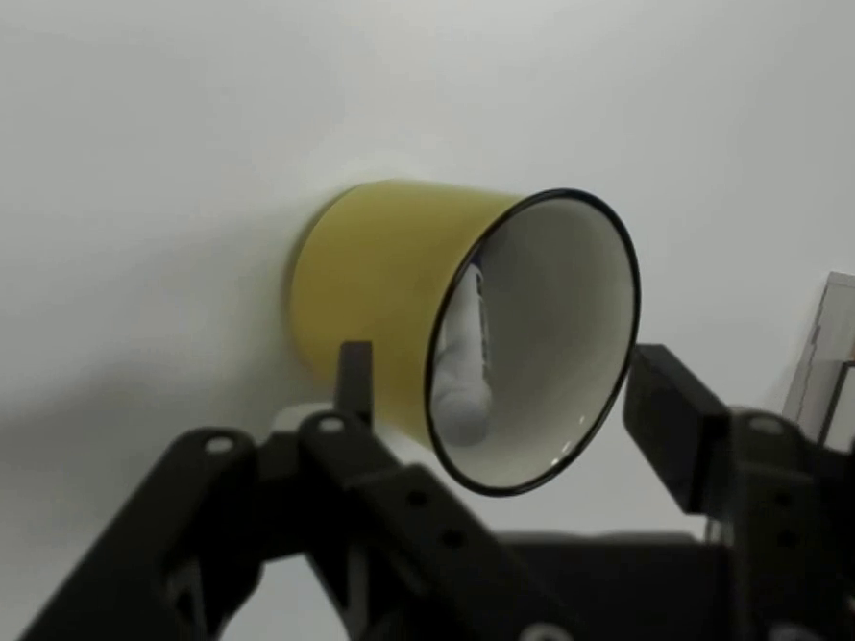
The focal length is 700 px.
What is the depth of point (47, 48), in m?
0.189
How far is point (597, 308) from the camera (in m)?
0.242
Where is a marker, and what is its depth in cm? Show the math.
Position in the image: (463, 357)
Endpoints: (434, 354), (484, 354)
Span in the image = 484 - 434 = 50 px
Physical span: about 1.3 cm
Distance = focal length * physical span / span in the image = 700 * 1.3 / 50 = 18.2 cm
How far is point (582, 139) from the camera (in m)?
0.331
